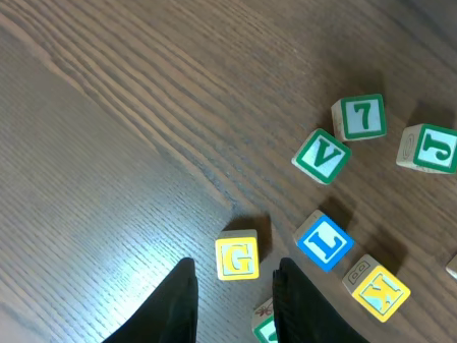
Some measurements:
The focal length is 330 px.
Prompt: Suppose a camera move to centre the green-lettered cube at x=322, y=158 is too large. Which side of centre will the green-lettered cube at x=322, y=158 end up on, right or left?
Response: left

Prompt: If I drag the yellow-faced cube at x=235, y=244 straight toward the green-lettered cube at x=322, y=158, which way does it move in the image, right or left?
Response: right

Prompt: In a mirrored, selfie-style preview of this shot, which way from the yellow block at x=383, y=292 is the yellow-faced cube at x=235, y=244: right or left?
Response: right

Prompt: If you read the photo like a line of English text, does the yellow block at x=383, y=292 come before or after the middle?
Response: after

